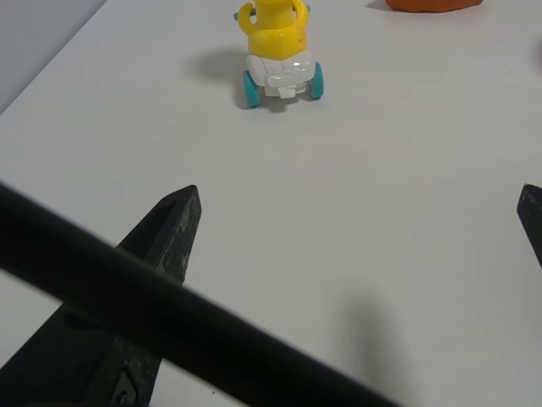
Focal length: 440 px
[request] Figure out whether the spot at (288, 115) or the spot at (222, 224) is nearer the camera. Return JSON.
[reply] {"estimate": "spot at (222, 224)"}
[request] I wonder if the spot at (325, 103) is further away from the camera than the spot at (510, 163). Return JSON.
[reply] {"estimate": true}
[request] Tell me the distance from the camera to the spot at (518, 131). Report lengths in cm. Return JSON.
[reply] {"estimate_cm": 27.3}
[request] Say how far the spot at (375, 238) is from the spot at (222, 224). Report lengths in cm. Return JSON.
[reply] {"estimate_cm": 8.3}
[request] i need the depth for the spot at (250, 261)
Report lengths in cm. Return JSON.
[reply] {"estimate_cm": 22.3}
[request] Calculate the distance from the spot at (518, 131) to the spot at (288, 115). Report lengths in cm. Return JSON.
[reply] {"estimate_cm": 15.8}
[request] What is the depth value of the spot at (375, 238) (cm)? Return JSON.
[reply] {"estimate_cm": 22.3}
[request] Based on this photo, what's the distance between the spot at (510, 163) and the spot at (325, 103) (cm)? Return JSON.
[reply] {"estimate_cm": 13.5}
